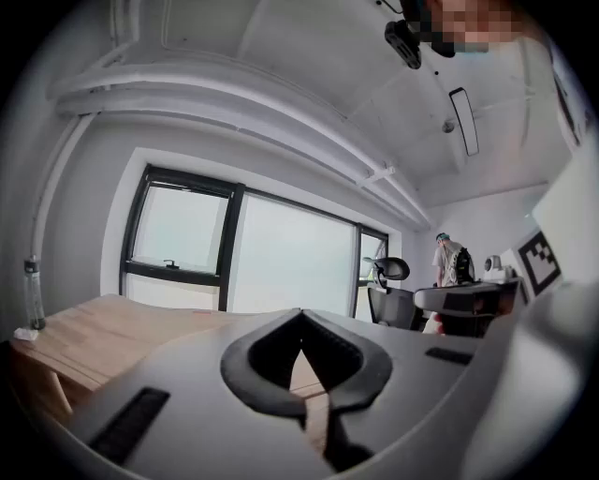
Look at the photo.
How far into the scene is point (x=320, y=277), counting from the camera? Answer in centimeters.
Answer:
The depth is 168.7 centimeters.
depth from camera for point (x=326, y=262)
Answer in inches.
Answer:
That's 69.0 inches.
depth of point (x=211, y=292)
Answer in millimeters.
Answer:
I'd estimate 1086 millimeters.
